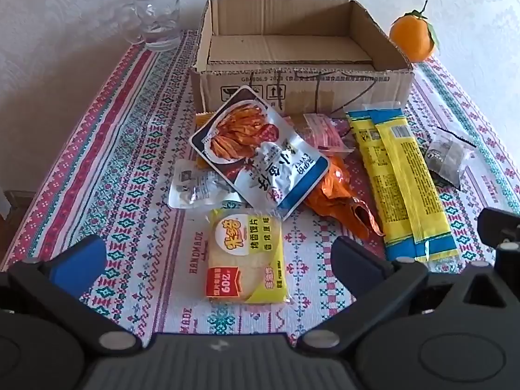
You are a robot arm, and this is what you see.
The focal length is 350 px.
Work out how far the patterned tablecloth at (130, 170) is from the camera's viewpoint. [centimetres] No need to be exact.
36
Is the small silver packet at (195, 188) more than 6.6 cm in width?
No
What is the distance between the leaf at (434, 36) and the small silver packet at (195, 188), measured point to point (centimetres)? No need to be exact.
47
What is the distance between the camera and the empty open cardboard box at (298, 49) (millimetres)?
519
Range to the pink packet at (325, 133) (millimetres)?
330
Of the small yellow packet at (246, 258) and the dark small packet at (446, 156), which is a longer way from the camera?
dark small packet
